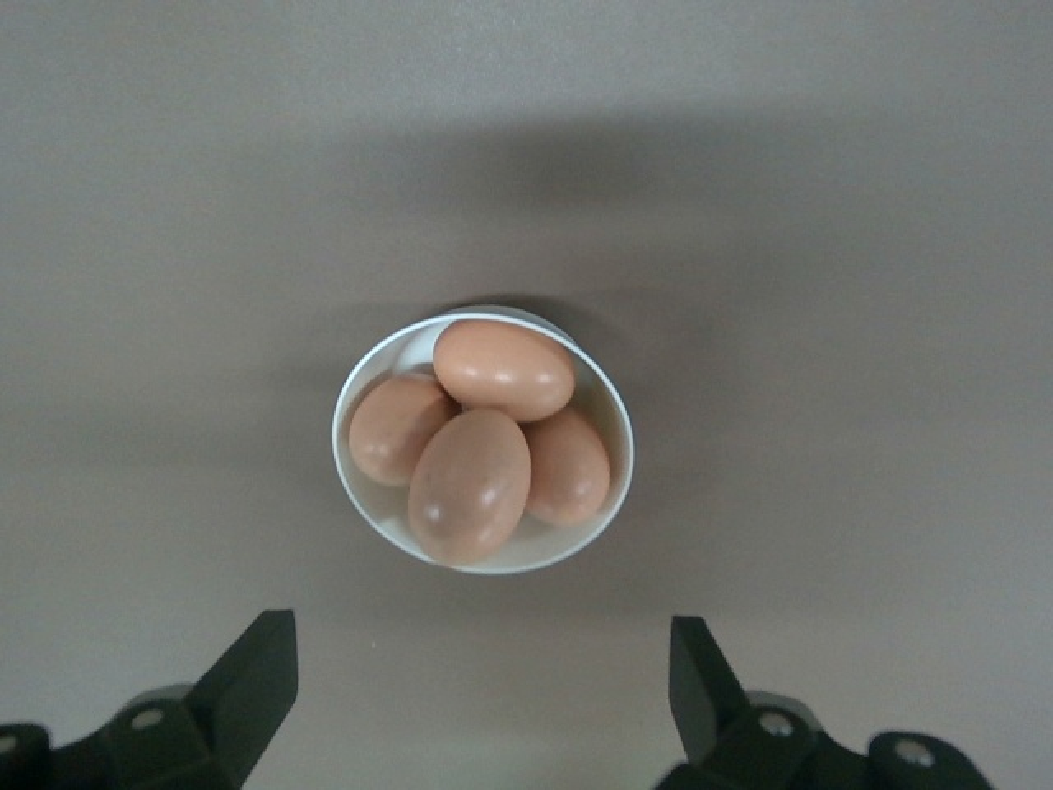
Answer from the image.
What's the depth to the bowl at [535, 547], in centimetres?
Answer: 27.7 cm
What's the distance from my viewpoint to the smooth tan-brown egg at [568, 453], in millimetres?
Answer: 252 mm
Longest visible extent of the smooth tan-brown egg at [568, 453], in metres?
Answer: 0.048 m
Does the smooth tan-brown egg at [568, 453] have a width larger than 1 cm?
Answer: yes
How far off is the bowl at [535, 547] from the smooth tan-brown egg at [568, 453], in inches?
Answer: 2.0 in
